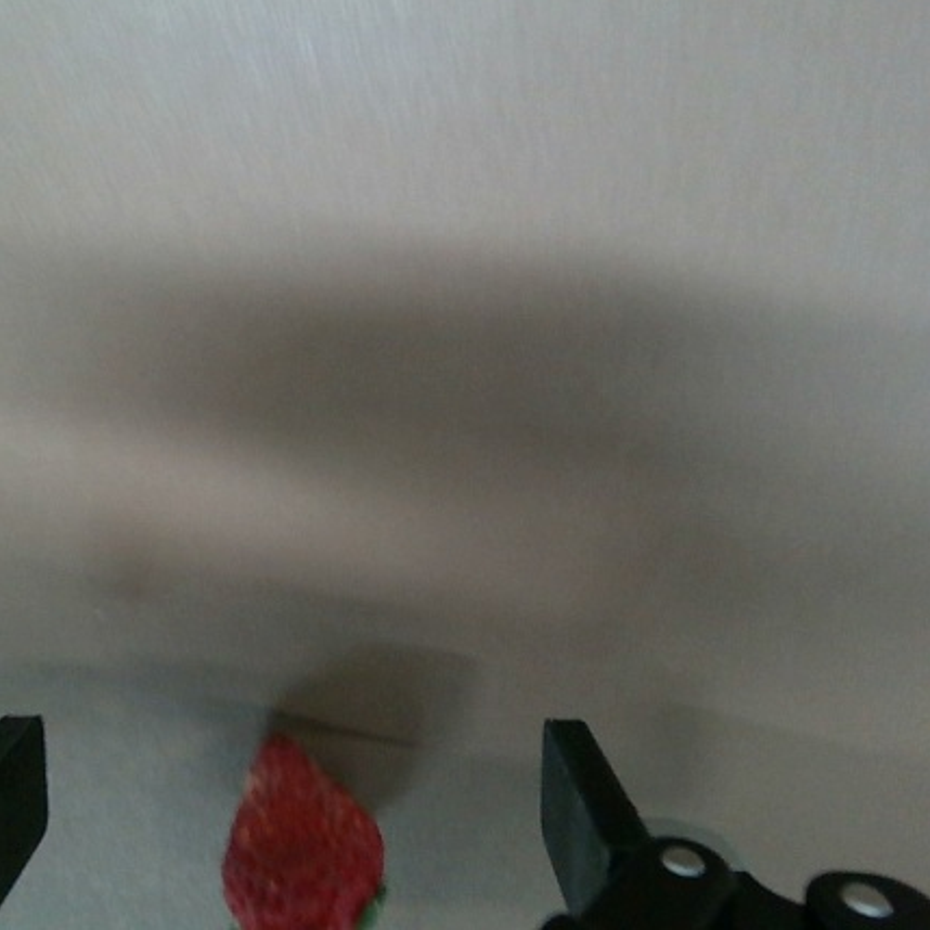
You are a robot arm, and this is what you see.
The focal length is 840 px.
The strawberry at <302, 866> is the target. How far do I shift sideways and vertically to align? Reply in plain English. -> The in-plane displacement between the gripper axis and the strawberry at <302, 866> amounts to 0.2 centimeters to the right and 1.3 centimeters down.
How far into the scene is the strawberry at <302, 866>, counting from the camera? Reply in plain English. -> Looking through the camera, the strawberry at <302, 866> is about 14.4 centimeters away.
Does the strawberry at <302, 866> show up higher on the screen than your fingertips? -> No.
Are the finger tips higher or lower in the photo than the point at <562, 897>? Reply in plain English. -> In the photo, the finger tips appear higher than the point at <562, 897>.
